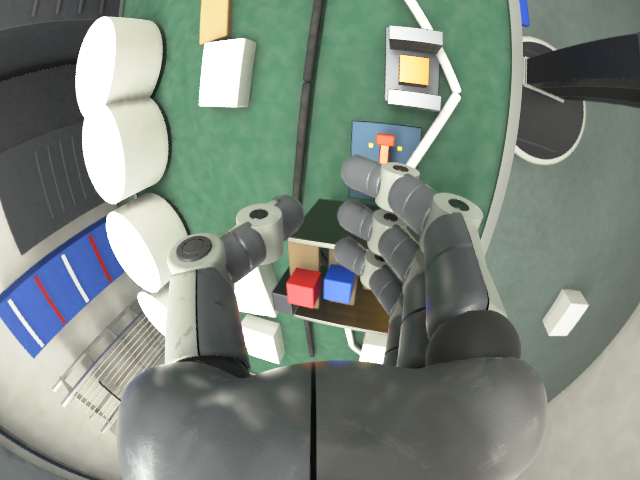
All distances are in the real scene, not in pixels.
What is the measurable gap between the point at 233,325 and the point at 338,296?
0.370m

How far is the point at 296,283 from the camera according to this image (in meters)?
0.413

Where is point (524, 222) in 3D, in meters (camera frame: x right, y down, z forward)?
(1.241, -0.106, 1.099)

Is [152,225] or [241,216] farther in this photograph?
[152,225]

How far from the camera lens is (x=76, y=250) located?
1404mm

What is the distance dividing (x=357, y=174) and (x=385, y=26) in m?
0.505

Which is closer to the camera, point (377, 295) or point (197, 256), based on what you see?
point (197, 256)

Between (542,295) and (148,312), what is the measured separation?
2.523 metres

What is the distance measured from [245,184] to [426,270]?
0.665 meters

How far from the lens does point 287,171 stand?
0.612m

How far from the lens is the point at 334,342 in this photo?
0.909 meters

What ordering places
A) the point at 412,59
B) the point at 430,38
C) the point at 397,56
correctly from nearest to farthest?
the point at 430,38, the point at 412,59, the point at 397,56

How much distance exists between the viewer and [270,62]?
0.474m

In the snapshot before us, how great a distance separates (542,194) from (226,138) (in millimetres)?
1618

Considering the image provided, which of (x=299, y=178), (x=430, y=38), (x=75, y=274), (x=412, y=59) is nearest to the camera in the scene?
(x=430, y=38)

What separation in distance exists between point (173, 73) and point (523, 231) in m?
1.877

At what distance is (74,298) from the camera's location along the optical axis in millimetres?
1377

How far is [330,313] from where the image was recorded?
1.646 ft

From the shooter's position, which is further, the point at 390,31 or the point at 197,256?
the point at 390,31

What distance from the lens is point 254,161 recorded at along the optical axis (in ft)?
2.043

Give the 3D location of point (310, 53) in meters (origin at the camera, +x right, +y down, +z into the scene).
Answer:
(-0.021, -0.407, 0.420)

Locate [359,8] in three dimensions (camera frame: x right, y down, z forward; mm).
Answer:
(88, -513, 357)

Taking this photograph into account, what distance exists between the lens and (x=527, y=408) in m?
0.022
